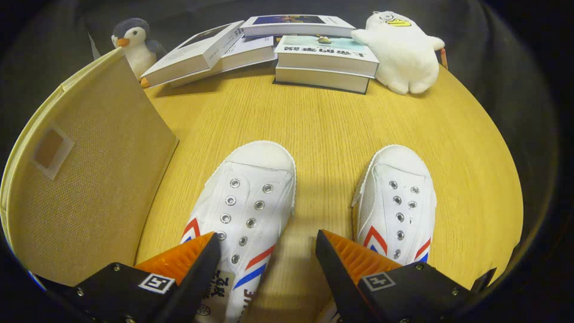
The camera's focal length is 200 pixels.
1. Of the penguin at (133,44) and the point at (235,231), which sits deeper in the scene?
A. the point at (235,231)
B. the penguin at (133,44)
B
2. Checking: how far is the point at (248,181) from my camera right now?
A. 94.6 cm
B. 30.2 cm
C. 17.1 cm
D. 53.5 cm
C
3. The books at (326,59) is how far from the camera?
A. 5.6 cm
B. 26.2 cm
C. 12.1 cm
B
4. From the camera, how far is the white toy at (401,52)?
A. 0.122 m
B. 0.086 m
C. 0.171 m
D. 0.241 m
D
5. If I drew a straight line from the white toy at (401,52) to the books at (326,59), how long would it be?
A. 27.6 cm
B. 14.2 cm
B
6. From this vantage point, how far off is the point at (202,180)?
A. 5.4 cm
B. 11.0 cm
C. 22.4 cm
C
